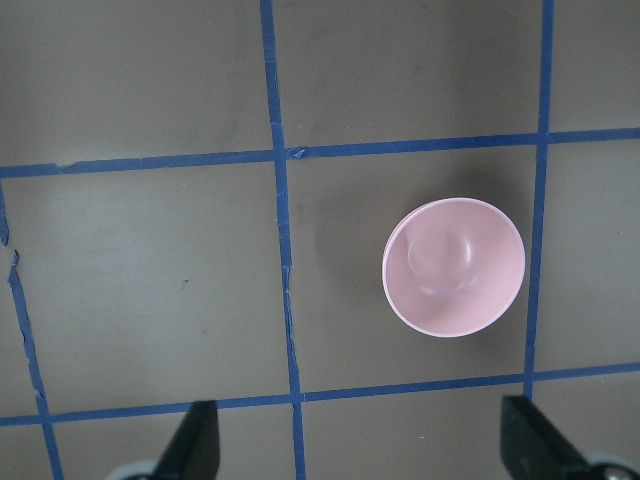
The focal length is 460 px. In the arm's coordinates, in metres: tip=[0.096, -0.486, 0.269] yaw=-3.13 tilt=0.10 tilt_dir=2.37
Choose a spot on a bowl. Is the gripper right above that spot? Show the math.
Bowl: at (454, 254)
Going straight down, the gripper lands at: (317, 255)
Offset right in the picture: about 0.127 m
Offset up in the picture: about -0.003 m
Picture right, in the arm's axes = (cos(yaw), sin(yaw)) = (cos(-3.13), sin(-3.13)) = (-1.000, -0.012)
Picture up, in the arm's axes = (-sin(yaw), cos(yaw)) = (0.012, -1.000)
Move = offset right * picture right + offset up * picture up = 0.127 * (-1.000, -0.012) + (-0.003) * (0.012, -1.000) = (-0.127, 0.001) m
New position = tip + move = (0.096, -0.486) + (-0.127, 0.001) = (-0.031, -0.485) m
Distance to move = sqrt((-0.127)^2 + 0.001^2) = 0.127 m
Lined up (within 0.02 m)? 0.127 >= 0.02, so no
